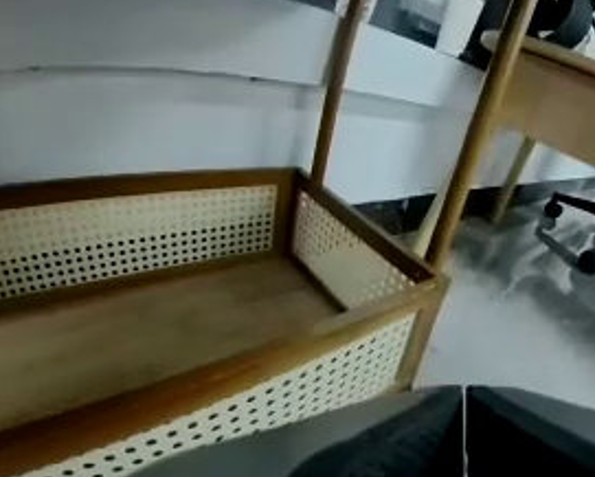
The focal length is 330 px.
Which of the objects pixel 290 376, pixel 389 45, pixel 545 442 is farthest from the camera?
pixel 389 45

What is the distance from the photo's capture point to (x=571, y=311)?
0.535 m

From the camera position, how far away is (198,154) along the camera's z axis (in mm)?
446

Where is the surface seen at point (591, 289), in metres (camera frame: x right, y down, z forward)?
(0.719, 0.150, 0.604)

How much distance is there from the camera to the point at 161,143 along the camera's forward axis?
416mm

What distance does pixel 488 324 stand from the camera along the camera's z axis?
506 millimetres

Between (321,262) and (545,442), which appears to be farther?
(321,262)

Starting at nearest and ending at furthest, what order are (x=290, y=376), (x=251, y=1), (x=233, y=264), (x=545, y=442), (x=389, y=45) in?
(x=545, y=442), (x=290, y=376), (x=251, y=1), (x=389, y=45), (x=233, y=264)

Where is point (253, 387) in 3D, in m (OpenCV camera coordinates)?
(-0.032, 0.093, 0.217)

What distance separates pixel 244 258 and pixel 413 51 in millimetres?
411

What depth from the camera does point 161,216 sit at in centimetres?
44.4

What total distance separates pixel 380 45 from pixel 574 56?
0.895 feet

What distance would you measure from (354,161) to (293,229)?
0.512 feet

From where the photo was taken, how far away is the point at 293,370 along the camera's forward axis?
0.758 ft

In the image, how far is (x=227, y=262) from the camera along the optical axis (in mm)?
525

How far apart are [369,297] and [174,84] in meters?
0.335

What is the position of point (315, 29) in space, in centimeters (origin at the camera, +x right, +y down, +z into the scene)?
(0.3, -25.3, 37.9)

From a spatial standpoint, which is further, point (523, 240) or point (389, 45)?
point (523, 240)

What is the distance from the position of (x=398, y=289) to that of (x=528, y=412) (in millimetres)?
275

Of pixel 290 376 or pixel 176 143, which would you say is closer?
pixel 290 376

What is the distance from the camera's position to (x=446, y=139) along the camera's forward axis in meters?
0.632

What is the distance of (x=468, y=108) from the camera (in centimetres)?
57.2

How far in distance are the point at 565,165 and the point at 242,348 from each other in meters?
1.384
